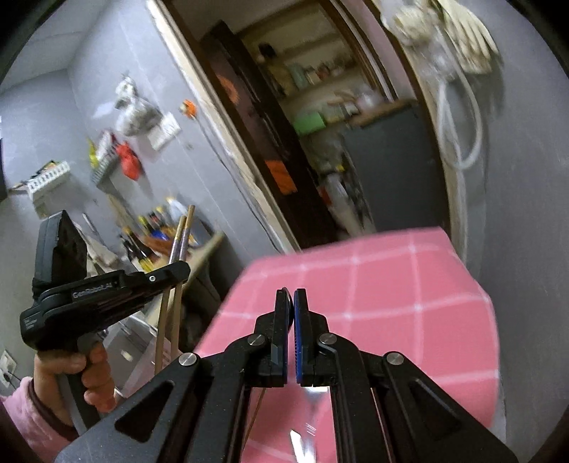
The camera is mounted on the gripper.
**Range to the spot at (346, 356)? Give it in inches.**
Approximately 2.7 in.

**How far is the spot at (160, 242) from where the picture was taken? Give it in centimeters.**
Somewhere near 77.7 cm.

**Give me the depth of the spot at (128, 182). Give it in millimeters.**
The depth is 879 mm.

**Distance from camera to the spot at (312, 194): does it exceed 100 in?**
Nope.

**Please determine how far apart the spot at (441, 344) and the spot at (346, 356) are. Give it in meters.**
Around 0.201 m.

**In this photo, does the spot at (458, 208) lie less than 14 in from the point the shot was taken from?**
Nope.

